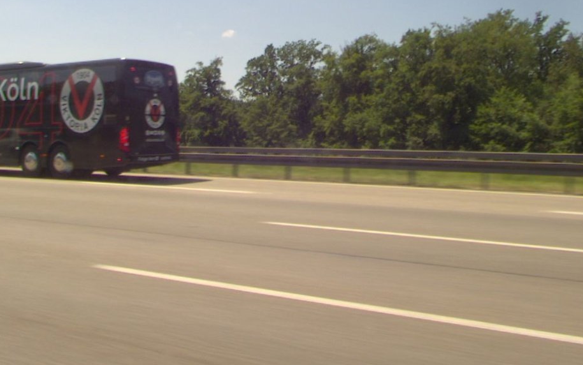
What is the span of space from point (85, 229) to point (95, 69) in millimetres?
9494

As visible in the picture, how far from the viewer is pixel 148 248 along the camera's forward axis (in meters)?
8.12

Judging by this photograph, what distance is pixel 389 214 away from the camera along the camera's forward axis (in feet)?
38.0

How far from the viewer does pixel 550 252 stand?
806cm

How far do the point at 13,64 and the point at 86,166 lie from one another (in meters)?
4.91

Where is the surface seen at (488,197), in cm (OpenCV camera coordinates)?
(446, 31, 1457)

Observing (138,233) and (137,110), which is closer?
(138,233)

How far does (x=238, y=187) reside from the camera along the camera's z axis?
54.4ft

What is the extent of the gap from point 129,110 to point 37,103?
152 inches

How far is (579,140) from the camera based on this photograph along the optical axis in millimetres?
72676

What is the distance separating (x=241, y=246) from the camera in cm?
821

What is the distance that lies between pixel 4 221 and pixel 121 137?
715 centimetres

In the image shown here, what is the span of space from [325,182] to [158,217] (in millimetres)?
8675

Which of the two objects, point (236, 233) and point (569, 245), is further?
point (236, 233)

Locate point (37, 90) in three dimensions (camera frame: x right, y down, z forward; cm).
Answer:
(-800, -275, 1913)

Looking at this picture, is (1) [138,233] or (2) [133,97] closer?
(1) [138,233]

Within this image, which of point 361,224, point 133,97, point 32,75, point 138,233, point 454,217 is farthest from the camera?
point 32,75

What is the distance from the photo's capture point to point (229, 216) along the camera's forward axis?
11.2 m

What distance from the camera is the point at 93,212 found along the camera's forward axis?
1153cm

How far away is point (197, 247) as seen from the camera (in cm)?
817

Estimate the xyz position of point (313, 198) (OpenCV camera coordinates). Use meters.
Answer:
(0.46, 0.33, 14.03)

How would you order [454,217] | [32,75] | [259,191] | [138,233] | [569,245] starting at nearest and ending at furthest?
[569,245] < [138,233] < [454,217] < [259,191] < [32,75]

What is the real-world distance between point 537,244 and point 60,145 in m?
14.7
